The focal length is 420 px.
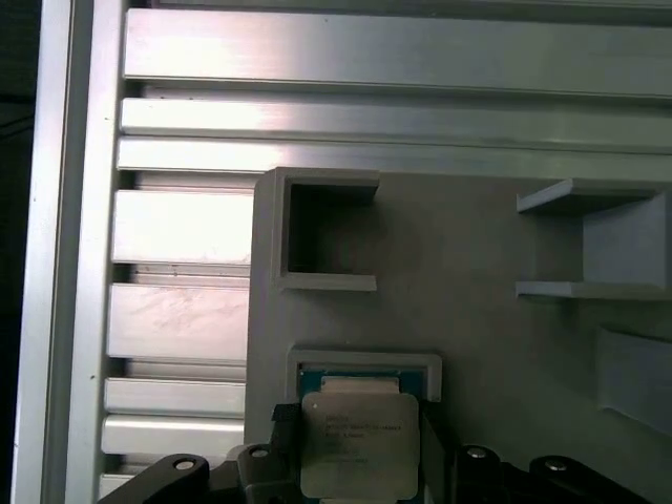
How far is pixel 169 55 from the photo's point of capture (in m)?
0.180

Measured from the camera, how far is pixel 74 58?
17.9 centimetres

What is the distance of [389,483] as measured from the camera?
0.147 metres

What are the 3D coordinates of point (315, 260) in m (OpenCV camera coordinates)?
(-0.007, 0.002, 0.168)

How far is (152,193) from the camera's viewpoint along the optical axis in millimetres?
177

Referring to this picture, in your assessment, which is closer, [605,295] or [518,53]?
[605,295]

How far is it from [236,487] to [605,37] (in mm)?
222

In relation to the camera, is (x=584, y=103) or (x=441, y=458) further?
(x=584, y=103)

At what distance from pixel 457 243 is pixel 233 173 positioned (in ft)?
0.322

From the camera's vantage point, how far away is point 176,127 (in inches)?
7.06

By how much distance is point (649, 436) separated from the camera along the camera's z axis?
16.6 cm

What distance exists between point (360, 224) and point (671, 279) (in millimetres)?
105

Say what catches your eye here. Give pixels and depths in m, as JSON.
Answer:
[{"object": "cpu", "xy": [359, 446], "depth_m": 0.147}, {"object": "matt grey tray", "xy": [473, 316], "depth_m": 0.168}, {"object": "shallow square pocket", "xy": [362, 363], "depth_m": 0.154}]

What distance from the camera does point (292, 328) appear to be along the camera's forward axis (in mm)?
167

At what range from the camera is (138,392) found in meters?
0.174

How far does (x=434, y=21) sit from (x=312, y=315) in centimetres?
13.7

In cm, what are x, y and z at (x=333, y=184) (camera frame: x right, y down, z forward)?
(0.0, -2.3, 13.6)

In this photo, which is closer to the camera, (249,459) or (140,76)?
(249,459)
